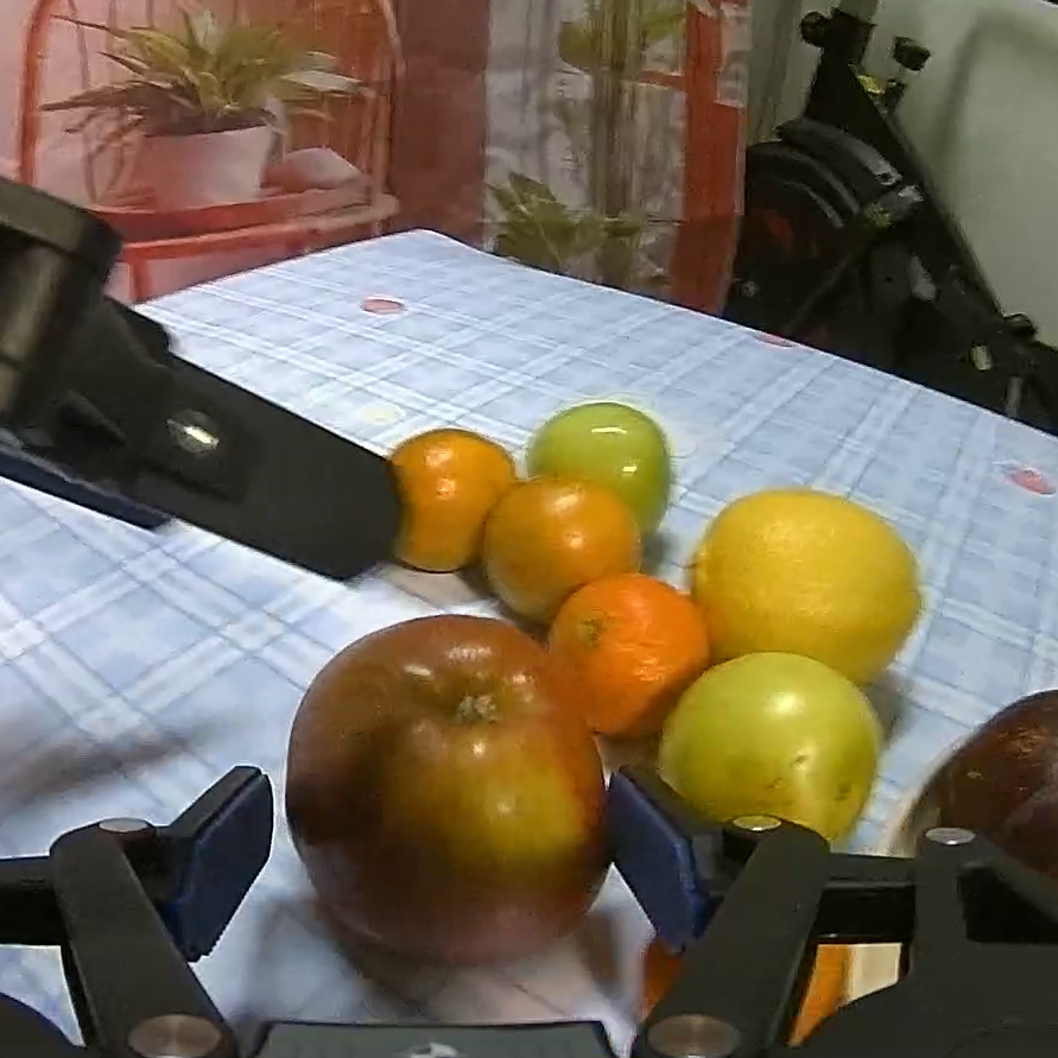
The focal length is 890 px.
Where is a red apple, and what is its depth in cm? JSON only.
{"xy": [442, 754], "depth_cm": 11.6}
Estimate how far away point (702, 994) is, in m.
0.062
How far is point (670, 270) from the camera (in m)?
1.082
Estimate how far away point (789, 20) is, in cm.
118.7
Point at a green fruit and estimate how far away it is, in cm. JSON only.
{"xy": [594, 443], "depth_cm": 24.8}
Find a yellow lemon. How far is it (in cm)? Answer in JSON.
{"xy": [798, 571], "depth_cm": 19.0}
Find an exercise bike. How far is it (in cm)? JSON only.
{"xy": [851, 255], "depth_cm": 98.7}
